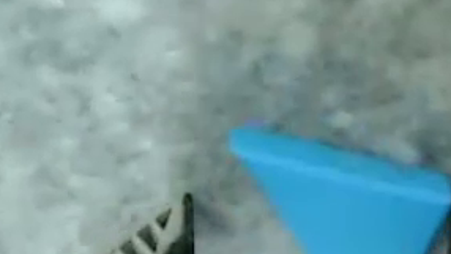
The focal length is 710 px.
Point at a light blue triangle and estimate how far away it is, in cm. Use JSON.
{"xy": [349, 215], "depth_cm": 11.3}
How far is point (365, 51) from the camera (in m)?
0.103
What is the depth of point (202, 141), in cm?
11.0
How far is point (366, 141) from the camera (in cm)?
11.1
